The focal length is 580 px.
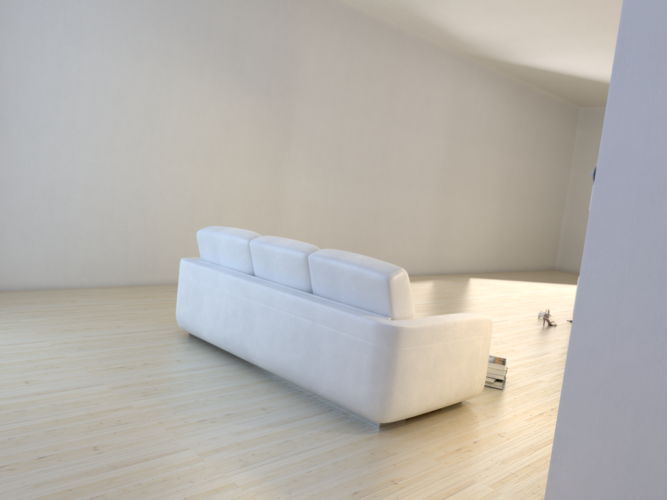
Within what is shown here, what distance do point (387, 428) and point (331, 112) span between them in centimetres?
522

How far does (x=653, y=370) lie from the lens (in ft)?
6.55

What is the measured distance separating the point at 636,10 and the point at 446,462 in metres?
2.02

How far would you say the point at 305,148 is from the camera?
7.24 meters

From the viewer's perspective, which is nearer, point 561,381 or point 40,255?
point 561,381

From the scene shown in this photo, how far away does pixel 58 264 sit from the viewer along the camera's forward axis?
17.6 ft

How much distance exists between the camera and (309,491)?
2300 millimetres

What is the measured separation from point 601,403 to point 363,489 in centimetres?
99

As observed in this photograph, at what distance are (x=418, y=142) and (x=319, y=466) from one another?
22.7ft

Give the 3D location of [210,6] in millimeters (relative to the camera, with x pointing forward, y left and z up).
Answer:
(6045, 1285, 2546)

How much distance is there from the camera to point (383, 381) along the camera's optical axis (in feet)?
9.44

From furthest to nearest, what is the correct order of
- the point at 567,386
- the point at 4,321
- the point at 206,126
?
1. the point at 206,126
2. the point at 4,321
3. the point at 567,386

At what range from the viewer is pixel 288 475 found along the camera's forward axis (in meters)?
2.40

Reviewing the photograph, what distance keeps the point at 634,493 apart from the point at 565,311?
223 inches

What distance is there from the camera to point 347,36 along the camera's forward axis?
7.45 m

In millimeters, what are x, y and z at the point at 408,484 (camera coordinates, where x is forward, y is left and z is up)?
(2448, -316, -992)

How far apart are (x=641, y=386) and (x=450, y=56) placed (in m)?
7.87

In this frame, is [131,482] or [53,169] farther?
[53,169]

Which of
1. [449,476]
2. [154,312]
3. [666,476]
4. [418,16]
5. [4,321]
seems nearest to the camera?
[666,476]

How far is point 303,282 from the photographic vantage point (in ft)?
11.3

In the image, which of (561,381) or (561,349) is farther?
(561,349)

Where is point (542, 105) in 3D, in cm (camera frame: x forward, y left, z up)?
(1133, -411, 284)

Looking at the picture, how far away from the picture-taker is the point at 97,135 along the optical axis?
5.43 meters
